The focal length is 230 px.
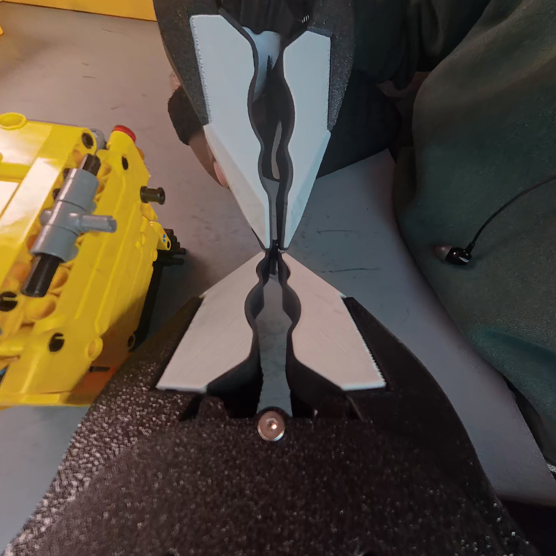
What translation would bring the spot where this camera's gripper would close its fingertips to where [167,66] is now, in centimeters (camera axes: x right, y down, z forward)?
(-12.1, -21.7, 10.3)

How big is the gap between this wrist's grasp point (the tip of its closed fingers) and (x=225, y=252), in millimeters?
50

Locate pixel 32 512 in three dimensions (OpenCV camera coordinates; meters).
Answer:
(-0.121, 0.116, 0.115)

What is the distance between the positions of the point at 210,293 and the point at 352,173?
0.200 metres

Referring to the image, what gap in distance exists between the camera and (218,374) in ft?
0.219

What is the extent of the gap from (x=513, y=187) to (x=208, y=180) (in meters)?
0.212

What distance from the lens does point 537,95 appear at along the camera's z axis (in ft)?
0.398

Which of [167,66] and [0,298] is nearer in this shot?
[0,298]

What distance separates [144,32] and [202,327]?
38.3cm

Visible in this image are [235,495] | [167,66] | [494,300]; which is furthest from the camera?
[167,66]

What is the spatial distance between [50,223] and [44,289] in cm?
1.8

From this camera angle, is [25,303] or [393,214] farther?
[393,214]

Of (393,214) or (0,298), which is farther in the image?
(393,214)

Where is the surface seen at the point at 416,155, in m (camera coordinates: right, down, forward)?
(0.111, -0.098, 0.187)

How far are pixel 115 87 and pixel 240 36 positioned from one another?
0.708 feet

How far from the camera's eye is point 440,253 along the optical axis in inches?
6.63

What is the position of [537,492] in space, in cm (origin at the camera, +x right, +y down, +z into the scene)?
(16.0, 13.3, 14.5)

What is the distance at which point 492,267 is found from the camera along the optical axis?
147mm

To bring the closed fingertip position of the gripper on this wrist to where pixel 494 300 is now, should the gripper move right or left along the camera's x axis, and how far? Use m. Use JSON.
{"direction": "right", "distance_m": 0.136}

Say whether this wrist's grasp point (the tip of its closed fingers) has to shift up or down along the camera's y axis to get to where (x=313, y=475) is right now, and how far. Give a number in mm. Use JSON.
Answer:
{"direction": "down", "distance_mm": 52}

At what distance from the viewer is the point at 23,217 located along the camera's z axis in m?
0.061

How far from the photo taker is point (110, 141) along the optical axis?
8.6cm

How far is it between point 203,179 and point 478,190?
0.204 metres

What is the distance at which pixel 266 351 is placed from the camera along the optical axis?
0.157 meters

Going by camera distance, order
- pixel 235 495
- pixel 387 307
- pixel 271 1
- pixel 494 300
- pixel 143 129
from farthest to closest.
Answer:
pixel 143 129 → pixel 387 307 → pixel 494 300 → pixel 271 1 → pixel 235 495

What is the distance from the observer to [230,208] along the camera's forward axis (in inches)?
7.74

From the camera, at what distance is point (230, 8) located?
0.101m
